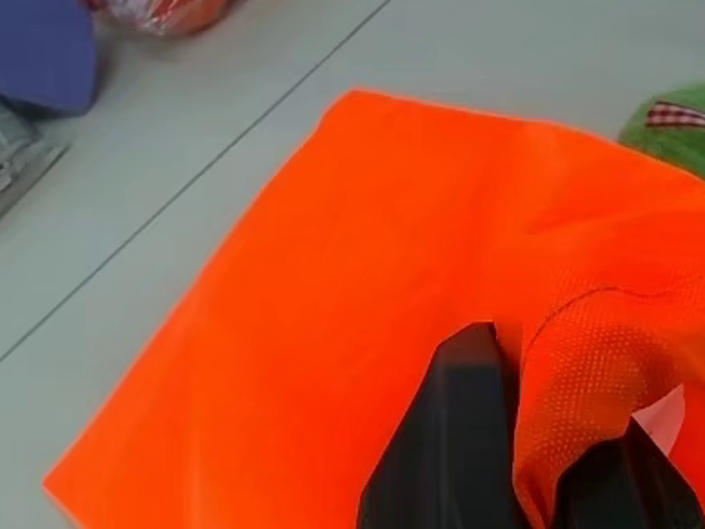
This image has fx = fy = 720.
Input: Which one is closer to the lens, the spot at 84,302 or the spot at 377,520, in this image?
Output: the spot at 377,520
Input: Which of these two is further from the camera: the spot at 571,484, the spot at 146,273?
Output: the spot at 146,273
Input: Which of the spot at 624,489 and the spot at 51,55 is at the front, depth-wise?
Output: the spot at 624,489
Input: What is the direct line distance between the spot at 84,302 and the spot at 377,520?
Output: 21.6 cm
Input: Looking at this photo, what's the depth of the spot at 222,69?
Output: 33.7 cm
